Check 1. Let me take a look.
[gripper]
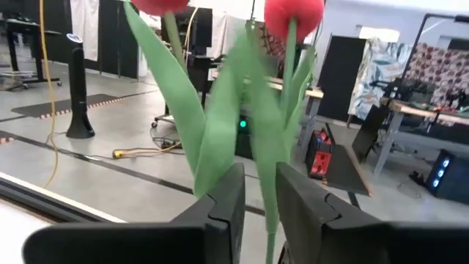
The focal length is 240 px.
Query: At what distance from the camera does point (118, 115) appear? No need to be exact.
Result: About 331 centimeters.
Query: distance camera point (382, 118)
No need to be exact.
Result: About 307 centimeters.
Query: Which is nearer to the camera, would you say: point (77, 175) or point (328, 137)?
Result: Point (77, 175).
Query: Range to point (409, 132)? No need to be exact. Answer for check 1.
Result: About 283 centimeters.
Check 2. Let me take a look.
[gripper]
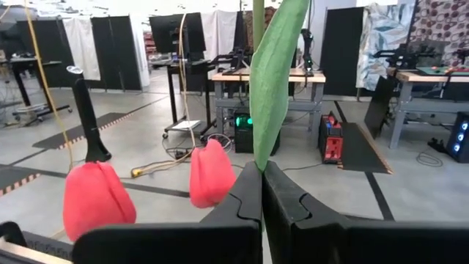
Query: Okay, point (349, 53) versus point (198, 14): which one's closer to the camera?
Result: Point (198, 14).
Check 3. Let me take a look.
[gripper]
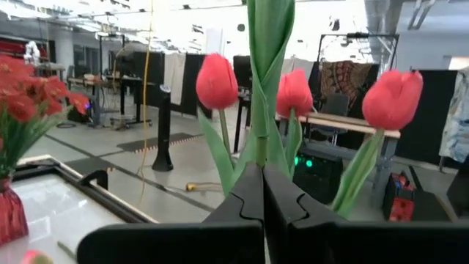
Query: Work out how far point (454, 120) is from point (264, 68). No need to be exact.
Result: About 509 centimeters.
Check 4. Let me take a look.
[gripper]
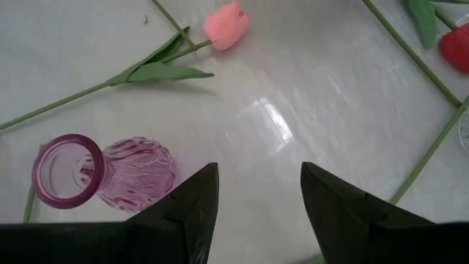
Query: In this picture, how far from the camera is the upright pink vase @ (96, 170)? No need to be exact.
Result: About 12 centimeters.
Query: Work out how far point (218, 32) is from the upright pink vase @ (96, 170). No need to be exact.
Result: About 16 centimeters.
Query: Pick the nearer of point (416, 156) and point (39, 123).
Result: Point (416, 156).
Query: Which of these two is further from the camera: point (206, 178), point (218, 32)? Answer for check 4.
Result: Point (218, 32).
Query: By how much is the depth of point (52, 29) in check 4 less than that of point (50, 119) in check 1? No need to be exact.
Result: 251 centimeters.
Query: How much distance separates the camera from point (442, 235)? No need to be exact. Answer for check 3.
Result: About 3 centimeters.
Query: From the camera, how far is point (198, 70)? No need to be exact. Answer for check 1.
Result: About 281 centimeters.
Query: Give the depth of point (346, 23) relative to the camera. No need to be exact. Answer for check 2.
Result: About 475 centimeters.
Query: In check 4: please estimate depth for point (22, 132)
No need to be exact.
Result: About 25 centimeters.
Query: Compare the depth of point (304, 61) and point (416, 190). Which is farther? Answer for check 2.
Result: Point (304, 61).
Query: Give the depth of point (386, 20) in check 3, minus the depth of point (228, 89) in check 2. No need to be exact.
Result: 128 centimeters.
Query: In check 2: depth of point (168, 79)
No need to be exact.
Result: About 325 centimeters.
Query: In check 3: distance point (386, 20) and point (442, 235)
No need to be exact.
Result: About 536 centimeters.
